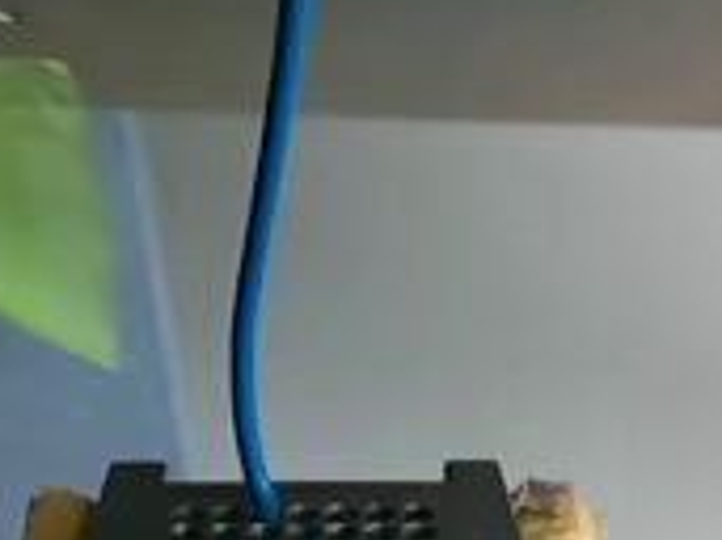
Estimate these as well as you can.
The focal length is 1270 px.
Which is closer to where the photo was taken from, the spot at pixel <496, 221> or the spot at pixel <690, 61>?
the spot at pixel <690, 61>

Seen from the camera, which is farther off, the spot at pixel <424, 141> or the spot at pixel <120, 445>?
the spot at pixel <120, 445>

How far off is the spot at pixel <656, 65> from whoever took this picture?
15 in

